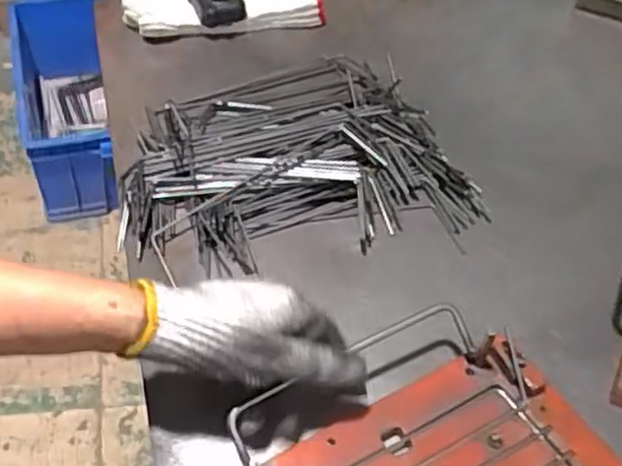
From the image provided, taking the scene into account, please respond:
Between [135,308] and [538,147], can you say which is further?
[538,147]

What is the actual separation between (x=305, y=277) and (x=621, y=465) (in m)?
0.253

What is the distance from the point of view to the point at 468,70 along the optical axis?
2.458 ft

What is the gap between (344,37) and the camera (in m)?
0.785

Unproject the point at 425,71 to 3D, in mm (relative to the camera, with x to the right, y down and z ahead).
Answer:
(109, -159, 735)

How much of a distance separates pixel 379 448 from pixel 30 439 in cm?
90.9

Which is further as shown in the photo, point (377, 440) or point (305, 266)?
point (305, 266)

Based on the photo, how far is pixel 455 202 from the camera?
0.611m

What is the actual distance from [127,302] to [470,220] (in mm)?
329

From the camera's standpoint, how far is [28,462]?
3.700ft

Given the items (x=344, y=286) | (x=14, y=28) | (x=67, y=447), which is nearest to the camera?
(x=344, y=286)

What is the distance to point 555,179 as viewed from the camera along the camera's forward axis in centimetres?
64.9

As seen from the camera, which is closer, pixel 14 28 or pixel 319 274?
pixel 319 274

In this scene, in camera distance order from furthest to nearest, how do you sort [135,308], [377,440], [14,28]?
[14,28], [377,440], [135,308]

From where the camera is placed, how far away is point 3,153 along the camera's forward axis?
1.636m

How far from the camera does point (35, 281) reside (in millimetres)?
374

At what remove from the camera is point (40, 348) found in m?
0.390

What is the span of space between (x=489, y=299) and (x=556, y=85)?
0.981ft

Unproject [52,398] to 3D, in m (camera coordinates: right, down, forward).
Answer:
(-0.480, 0.307, 1.207)

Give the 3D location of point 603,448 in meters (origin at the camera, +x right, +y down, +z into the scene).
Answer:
(0.188, 0.143, 0.473)

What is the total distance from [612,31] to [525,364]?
1.571ft

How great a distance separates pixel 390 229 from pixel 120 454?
79.2cm

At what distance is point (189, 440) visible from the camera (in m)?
0.465
